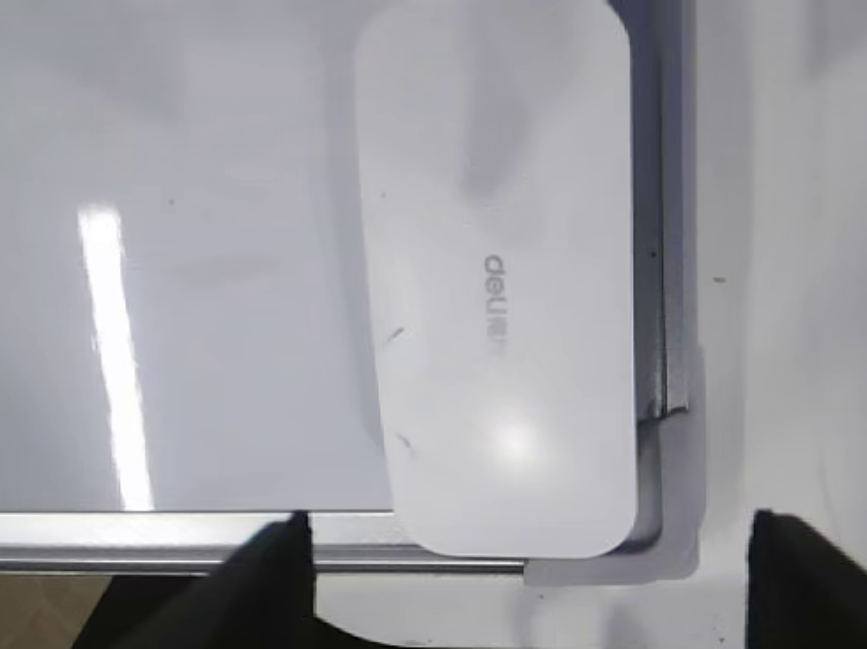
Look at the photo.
<question>To aim at the eraser at pixel x=499, y=266, where should the TCP go, across and up or down?</question>
<answer>4 mm left and 19 mm up</answer>
<question>Distance the end effector must still advance to come level with the eraser at pixel x=499, y=266?</question>
<answer>87 mm</answer>
